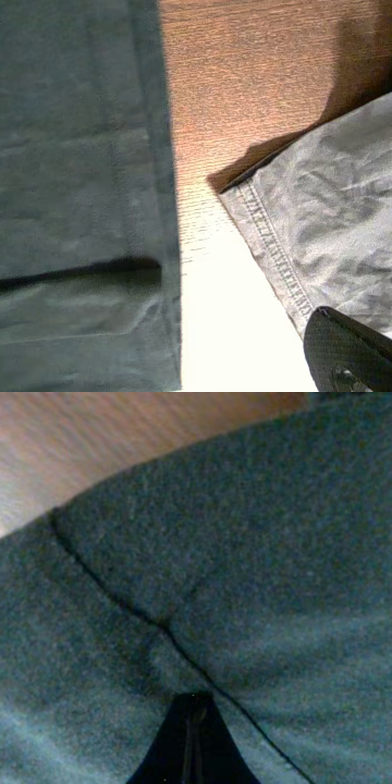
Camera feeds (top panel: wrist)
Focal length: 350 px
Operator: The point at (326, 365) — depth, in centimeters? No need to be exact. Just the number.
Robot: 9
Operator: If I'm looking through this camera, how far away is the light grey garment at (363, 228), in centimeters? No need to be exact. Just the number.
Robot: 26
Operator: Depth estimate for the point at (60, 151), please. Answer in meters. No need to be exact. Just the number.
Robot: 0.21
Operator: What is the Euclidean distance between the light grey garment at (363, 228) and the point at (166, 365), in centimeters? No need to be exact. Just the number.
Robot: 18
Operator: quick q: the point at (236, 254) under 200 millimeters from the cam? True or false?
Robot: false
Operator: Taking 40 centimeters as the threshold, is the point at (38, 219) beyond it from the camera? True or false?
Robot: false
